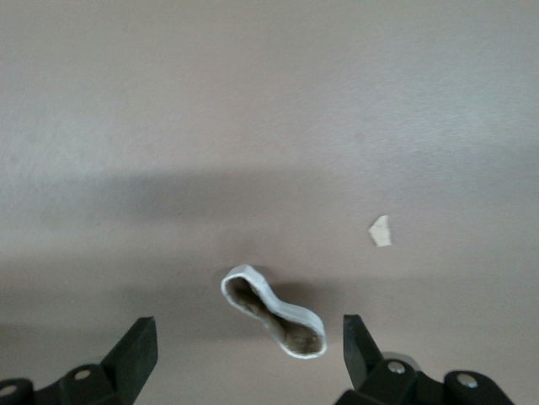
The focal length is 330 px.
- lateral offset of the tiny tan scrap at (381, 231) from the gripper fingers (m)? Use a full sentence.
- The horizontal offset in the image from the tool tip to the tiny tan scrap at (381, 231) is 0.078 m right.
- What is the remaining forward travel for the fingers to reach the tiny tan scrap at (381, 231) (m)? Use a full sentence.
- Along the gripper's pointing direction, the tiny tan scrap at (381, 231) lies ahead of the fingertips by 0.037 m.
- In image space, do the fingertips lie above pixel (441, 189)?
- No.
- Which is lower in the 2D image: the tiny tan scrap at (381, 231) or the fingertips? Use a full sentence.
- The fingertips are lower in the 2D image.
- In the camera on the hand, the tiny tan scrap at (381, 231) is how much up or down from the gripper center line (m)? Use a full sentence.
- In the wrist camera image, the vertical offset of the tiny tan scrap at (381, 231) from the gripper's pointing line is 0.039 m up.
